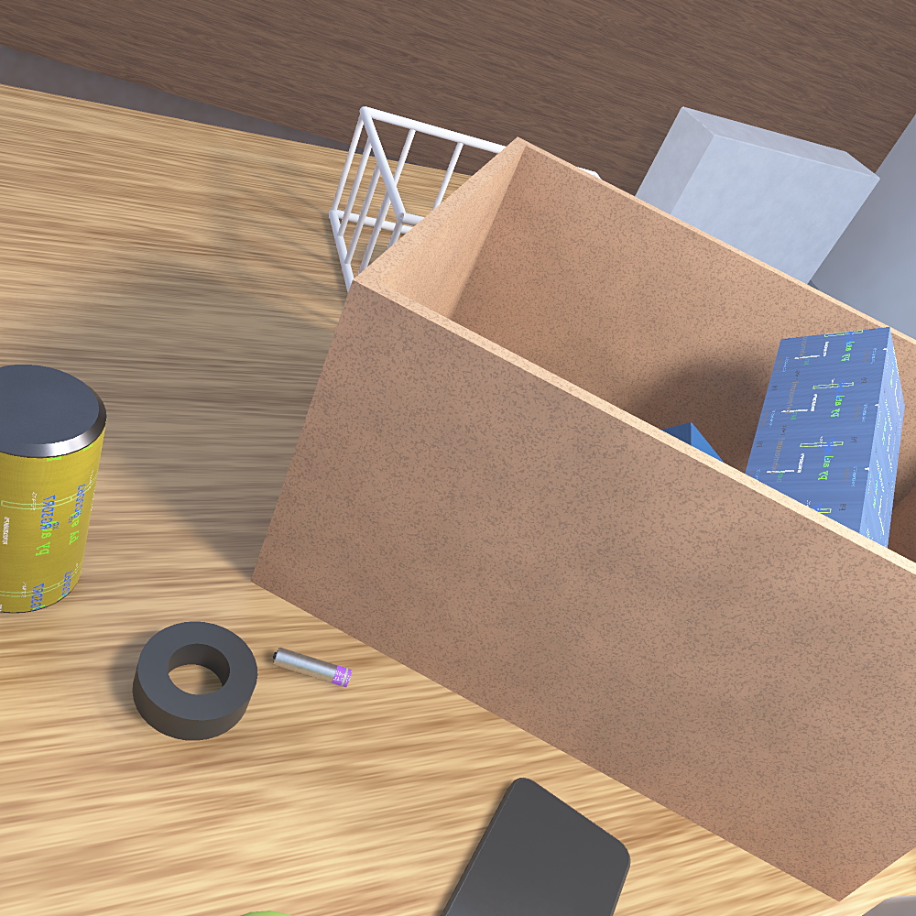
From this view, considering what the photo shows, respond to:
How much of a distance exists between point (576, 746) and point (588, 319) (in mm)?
331

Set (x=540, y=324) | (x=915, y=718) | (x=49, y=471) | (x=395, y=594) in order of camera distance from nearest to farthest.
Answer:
(x=49, y=471)
(x=915, y=718)
(x=395, y=594)
(x=540, y=324)

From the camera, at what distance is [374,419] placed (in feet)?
1.53

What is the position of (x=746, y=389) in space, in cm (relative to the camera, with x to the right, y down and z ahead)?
(22.3, -5.3, 70.3)

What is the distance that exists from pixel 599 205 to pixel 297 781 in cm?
44.3

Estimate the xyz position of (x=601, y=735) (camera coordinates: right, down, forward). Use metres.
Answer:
(0.083, 0.161, 0.530)

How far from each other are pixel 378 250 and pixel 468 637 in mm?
529

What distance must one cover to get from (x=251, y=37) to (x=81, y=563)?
3108 mm

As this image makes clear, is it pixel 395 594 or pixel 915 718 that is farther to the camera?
pixel 395 594

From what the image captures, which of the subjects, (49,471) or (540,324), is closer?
(49,471)

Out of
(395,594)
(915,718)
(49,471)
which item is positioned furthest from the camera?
(395,594)

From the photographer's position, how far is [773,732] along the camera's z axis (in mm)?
488

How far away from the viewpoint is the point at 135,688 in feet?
1.54

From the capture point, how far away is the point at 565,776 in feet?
1.76

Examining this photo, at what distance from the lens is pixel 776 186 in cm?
336.7

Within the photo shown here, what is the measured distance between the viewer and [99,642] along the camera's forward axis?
0.49 metres

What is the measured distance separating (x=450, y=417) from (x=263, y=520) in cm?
20.4

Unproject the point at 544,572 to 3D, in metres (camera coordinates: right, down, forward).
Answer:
(0.046, 0.061, 0.481)

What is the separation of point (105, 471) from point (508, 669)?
0.28m

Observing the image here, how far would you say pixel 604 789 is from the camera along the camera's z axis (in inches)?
21.19

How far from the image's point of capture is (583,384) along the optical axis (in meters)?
0.74

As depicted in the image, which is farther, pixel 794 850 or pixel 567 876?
pixel 794 850

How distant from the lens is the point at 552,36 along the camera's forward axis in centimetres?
334.8
